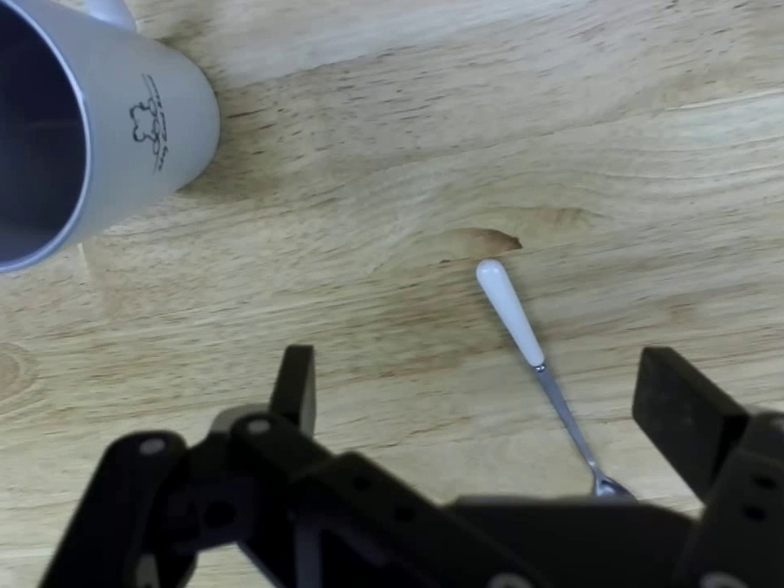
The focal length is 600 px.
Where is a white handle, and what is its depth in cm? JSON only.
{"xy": [492, 276], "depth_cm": 28.8}
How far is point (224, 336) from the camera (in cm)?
32.3
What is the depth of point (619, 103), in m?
0.265
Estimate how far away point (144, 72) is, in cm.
20.8
